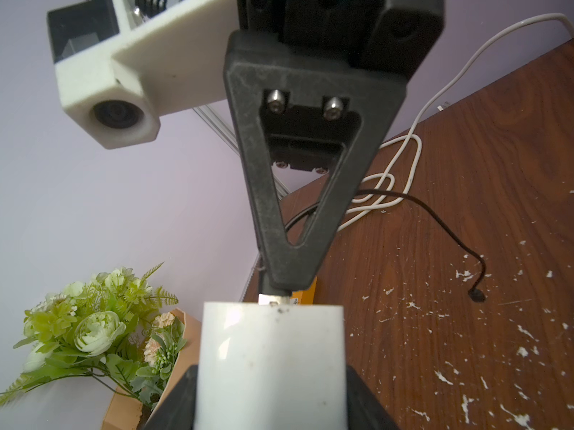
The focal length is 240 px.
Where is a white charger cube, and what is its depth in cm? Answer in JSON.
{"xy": [271, 357], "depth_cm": 7.1}
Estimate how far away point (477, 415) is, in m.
0.218
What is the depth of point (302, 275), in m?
0.085
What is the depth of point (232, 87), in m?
0.084
